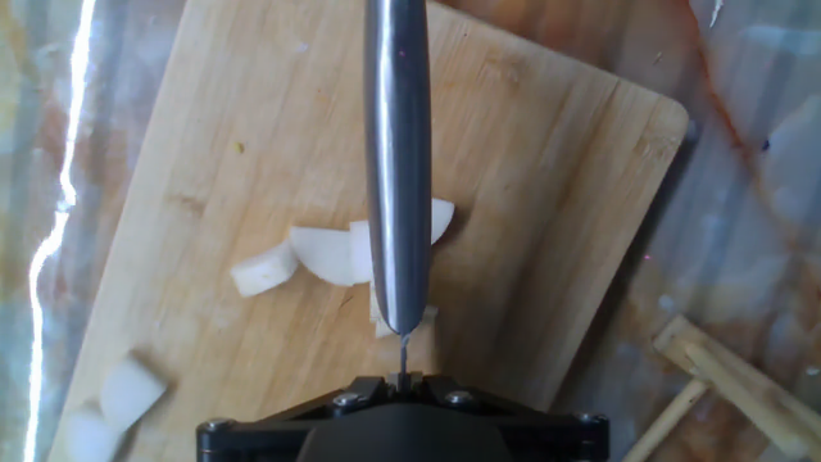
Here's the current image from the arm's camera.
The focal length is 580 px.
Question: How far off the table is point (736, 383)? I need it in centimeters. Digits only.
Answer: 1.9

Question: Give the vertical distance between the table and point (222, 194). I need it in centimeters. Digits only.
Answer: 1.8

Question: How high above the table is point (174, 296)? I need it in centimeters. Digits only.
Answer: 1.9

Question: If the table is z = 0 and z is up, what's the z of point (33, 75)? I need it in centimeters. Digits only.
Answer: 0.0

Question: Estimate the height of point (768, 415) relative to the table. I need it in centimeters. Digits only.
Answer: 2.4

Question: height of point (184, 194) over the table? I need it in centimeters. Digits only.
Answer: 1.8

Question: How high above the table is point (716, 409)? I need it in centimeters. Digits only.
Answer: 0.0

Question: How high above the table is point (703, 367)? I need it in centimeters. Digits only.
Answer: 1.6

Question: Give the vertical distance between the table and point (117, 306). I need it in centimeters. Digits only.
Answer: 1.8

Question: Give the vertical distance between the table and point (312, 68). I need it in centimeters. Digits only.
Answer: 1.7

